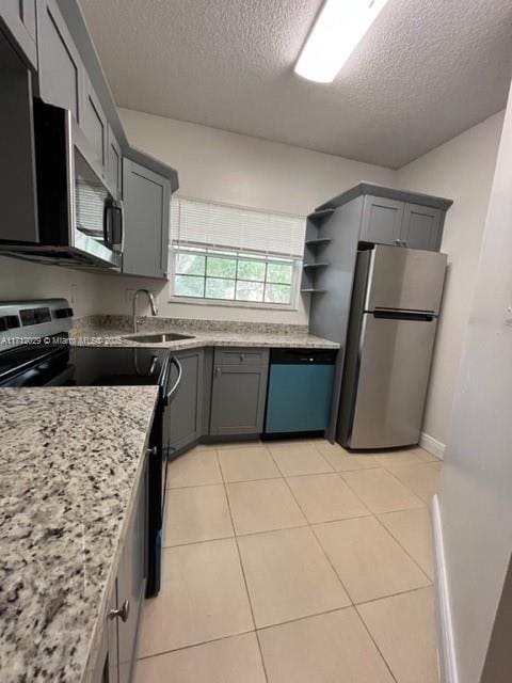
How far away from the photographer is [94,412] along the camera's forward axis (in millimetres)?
814

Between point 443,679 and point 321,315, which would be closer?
point 443,679

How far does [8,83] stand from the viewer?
81 cm

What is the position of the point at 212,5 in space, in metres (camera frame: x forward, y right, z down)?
(1.50, -0.22, -1.71)

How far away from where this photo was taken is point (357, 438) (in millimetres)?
2420

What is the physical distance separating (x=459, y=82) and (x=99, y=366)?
107 inches

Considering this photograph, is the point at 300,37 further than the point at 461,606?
Yes

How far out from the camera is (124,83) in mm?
2078

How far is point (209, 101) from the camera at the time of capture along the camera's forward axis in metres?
2.22

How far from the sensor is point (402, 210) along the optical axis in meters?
2.39

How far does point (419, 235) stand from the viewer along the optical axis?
2.48m

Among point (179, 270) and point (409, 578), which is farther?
point (179, 270)

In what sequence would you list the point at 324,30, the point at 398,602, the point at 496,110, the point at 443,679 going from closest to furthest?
1. the point at 443,679
2. the point at 398,602
3. the point at 324,30
4. the point at 496,110

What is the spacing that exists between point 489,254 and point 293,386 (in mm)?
1587

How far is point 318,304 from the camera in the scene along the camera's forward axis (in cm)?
291

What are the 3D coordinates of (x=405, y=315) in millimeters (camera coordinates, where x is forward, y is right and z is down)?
(2346, 1195, -208)

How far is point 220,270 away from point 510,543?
2.58 m

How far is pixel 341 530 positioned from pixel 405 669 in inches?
23.5

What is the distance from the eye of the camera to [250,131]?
2.58 metres

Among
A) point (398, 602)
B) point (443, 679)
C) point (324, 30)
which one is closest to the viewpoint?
point (443, 679)

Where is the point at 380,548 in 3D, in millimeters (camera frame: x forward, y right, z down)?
(1518, 641, 1065)

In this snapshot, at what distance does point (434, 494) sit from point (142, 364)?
196cm

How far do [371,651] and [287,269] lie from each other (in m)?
2.68
